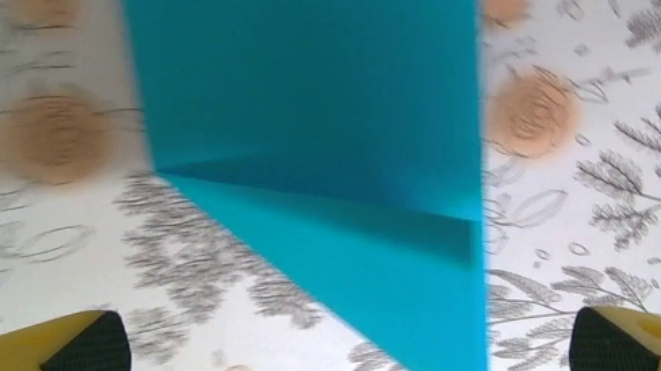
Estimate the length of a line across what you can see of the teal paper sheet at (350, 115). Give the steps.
True size ≈ 10.3 cm
Edges: (146, 122), (478, 112)
Size in the image = sqrt((478 - 146)^2 + (122 - 112)^2) = 332 px
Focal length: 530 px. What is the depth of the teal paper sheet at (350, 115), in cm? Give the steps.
Distance from the camera = focal length * true size / size in the image = 530 * 10.3 / 332 = 16.4 cm
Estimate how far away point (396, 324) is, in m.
0.17
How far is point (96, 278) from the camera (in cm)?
15.6
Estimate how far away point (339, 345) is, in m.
0.17
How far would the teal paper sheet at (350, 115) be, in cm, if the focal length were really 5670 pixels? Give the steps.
Distance from the camera = focal length * true size / size in the image = 5670 * 10.3 / 332 = 175.9 cm
